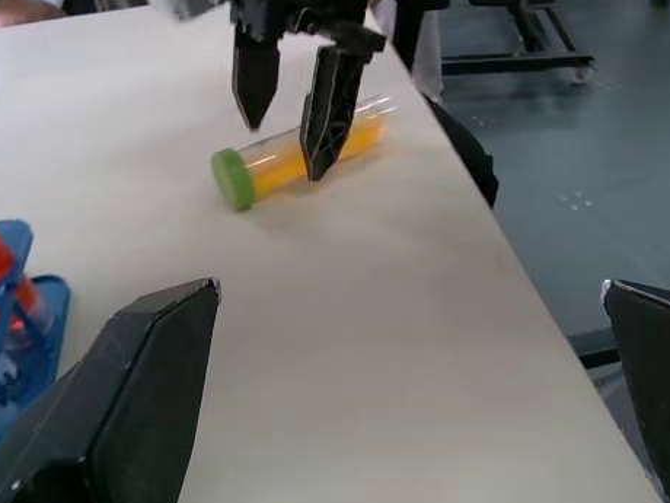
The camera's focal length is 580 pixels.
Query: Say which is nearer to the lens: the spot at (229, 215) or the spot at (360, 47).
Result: spot at (360, 47)
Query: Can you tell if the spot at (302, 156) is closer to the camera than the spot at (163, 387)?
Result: no
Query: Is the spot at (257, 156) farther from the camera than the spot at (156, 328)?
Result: yes
